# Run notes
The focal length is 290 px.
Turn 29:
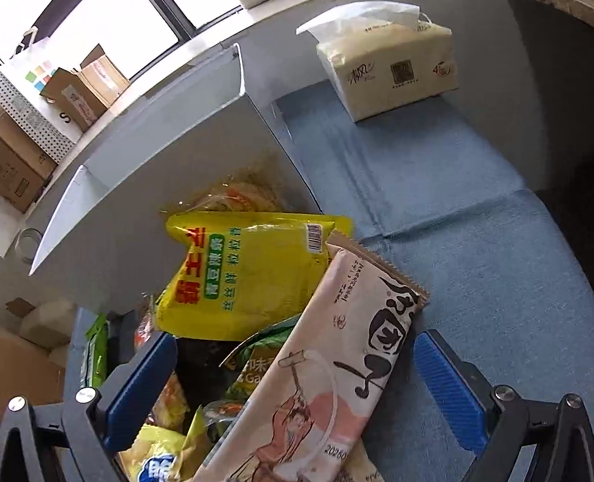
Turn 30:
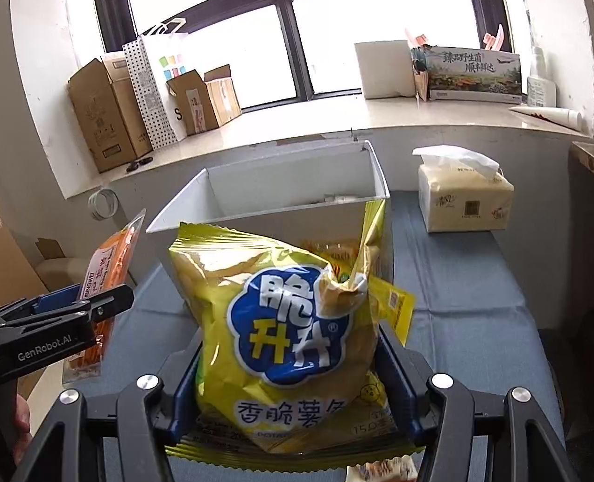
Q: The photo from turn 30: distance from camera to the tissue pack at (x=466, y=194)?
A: 344 mm
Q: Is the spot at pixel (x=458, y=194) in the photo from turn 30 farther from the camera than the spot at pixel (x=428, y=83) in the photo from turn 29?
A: Yep
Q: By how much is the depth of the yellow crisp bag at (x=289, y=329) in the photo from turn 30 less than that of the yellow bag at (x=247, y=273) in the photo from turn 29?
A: 88 mm
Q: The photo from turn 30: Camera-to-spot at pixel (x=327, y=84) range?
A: 948 mm
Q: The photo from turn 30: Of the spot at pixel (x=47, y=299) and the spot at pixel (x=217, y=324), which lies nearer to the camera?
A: The spot at pixel (x=217, y=324)
